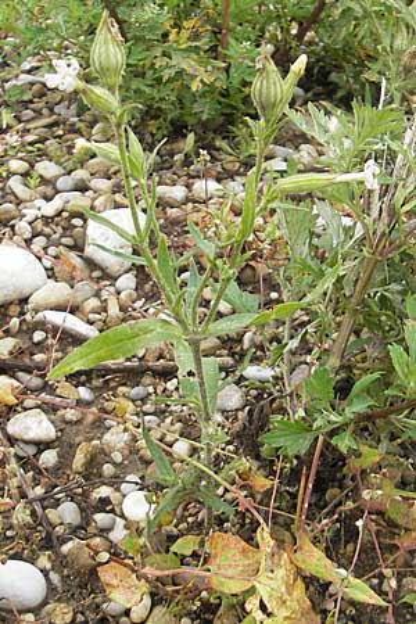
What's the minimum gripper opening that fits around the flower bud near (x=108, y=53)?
1.1 cm.
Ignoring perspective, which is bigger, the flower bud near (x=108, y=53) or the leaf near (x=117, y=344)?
The leaf.
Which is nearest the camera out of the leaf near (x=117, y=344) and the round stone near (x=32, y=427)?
The leaf.
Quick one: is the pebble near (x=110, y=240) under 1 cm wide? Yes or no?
No.
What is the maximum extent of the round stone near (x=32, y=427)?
2.2 cm.
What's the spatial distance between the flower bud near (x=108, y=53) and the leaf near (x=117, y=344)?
10.1 cm.
